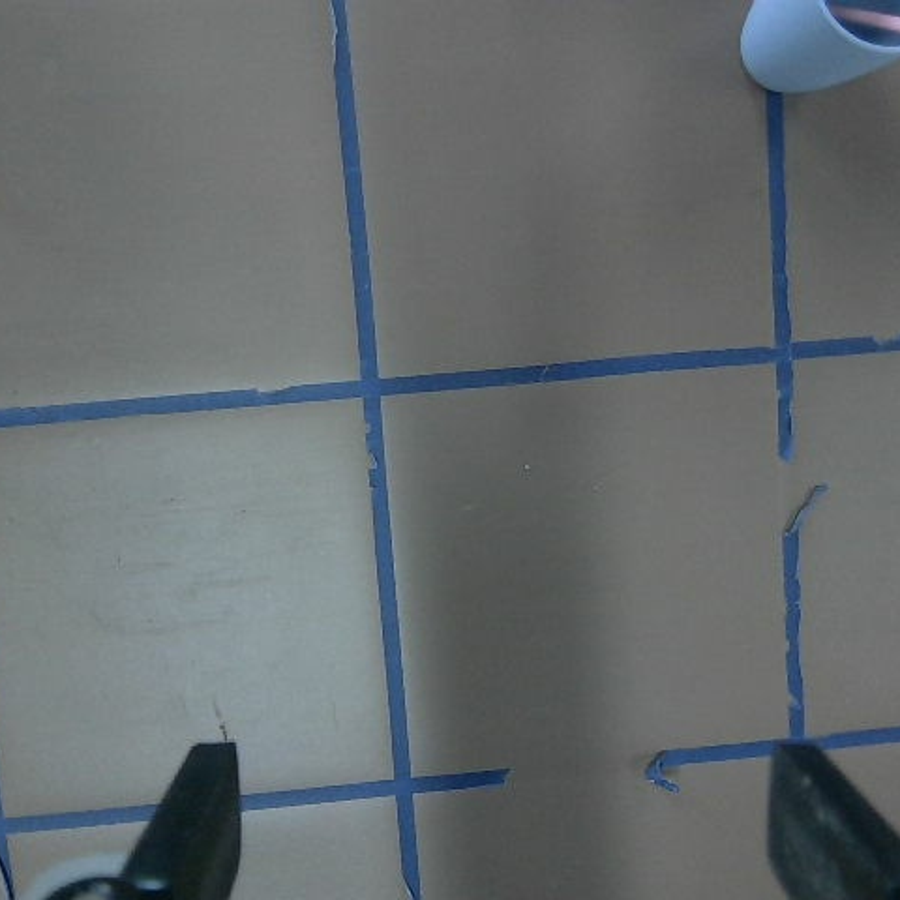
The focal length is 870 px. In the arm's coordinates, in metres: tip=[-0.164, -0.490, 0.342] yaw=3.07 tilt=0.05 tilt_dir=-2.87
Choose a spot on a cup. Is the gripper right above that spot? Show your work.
Cup: at (820, 47)
Where the gripper would land: (426, 498)
Error right in the image ≈ 0.184 m
Error up in the image ≈ 0.225 m
Image right, in the arm's axes = (cos(yaw), sin(yaw)) = (cos(3.07), sin(3.07)) = (-0.997, 0.072)
Image up, in the arm's axes = (-sin(yaw), cos(yaw)) = (-0.072, -0.997)
Move = error right × image right + error up × image up = 0.184 × (-0.997, 0.072) + 0.225 × (-0.072, -0.997) = (-0.200, -0.211) m
Target = tip + move = (-0.164, -0.490) + (-0.200, -0.211) = (-0.364, -0.701) m
Length of the move = √((-0.200)² + (-0.211)²) = 0.291 m
Lined up (within 0.02 m)? 0.291 ≥ 0.02, so no
